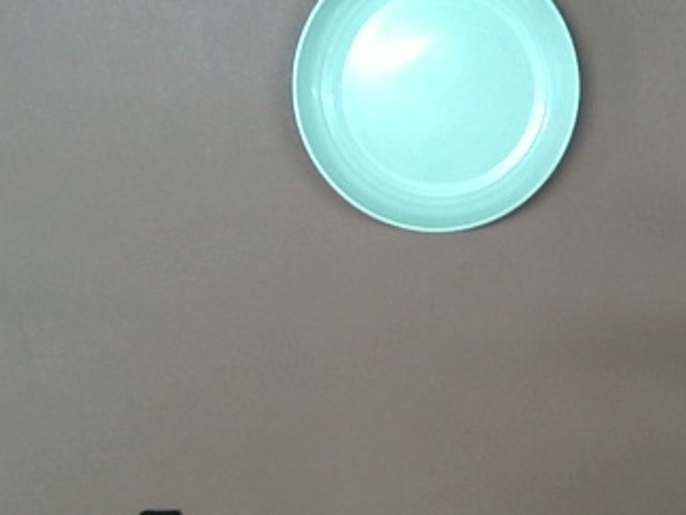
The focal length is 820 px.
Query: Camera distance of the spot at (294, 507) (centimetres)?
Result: It's about 67.6 centimeters away.
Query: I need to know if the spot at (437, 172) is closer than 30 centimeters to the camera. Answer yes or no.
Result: No
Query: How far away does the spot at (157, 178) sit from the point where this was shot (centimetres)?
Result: Estimated at 64.0 centimeters.
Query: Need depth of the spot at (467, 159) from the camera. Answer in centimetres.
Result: About 58.6 centimeters from the camera.
